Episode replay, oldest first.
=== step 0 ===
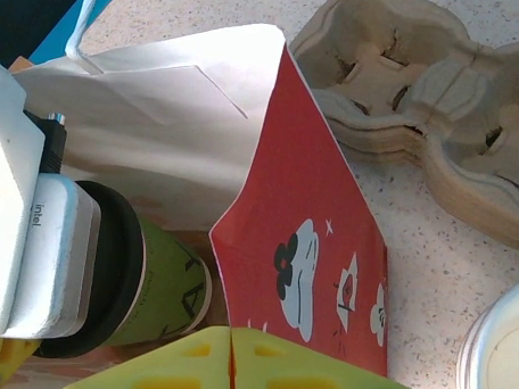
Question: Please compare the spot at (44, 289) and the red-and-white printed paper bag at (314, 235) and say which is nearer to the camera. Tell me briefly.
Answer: The spot at (44, 289).

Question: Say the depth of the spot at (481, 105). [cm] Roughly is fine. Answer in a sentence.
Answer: The camera is 27cm from the spot at (481, 105).

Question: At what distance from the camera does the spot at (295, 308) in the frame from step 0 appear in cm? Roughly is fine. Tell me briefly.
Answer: Roughly 14cm from the viewpoint.

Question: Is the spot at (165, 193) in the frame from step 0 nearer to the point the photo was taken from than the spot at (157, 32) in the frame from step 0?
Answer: Yes

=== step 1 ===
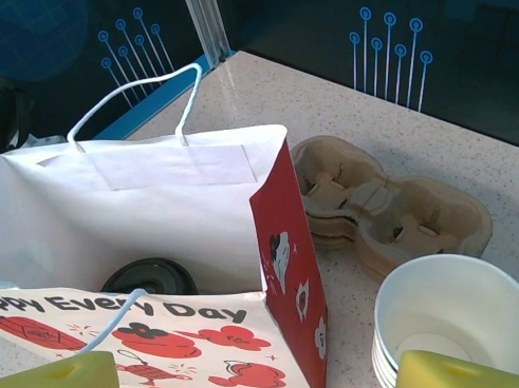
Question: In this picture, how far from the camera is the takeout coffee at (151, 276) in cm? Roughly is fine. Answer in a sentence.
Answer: I'd estimate 36cm.

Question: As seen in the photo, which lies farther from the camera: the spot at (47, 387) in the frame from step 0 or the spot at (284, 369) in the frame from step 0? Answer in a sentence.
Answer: I'd go with the spot at (47, 387) in the frame from step 0.

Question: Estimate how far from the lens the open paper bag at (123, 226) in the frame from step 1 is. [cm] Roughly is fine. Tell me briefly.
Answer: Roughly 35cm from the viewpoint.

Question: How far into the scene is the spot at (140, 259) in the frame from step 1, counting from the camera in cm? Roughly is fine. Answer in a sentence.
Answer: That's 39cm.

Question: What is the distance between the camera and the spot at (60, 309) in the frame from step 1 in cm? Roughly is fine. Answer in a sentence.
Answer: It's 23cm away.

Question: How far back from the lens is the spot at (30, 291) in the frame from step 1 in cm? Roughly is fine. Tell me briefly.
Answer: Approximately 21cm.

